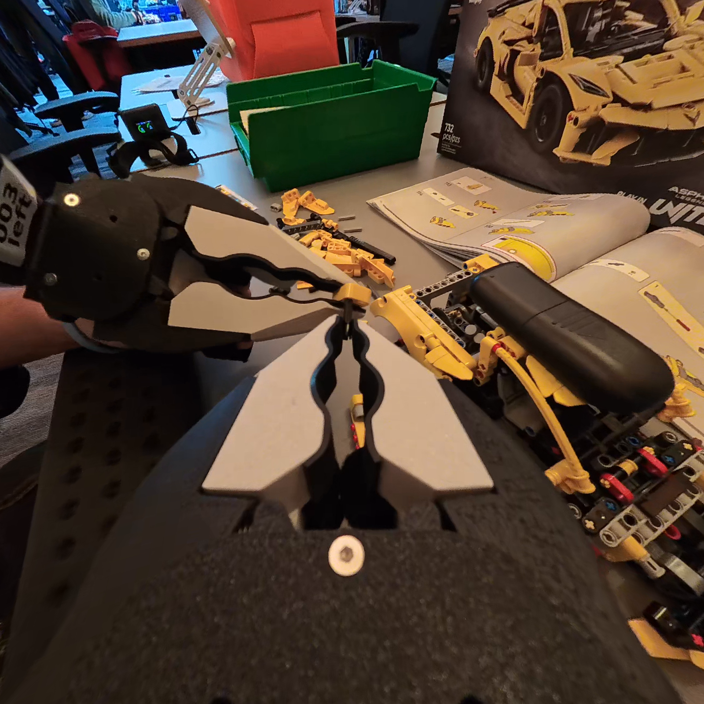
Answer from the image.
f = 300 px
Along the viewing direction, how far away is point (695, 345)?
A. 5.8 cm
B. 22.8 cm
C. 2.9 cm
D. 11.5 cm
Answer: B
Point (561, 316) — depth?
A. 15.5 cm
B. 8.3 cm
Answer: A
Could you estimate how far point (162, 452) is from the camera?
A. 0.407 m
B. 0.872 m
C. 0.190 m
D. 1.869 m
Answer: C
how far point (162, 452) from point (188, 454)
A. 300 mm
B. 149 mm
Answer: B
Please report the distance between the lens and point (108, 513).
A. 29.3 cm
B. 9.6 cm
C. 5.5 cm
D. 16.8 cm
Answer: D
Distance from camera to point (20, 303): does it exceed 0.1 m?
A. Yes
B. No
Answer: A
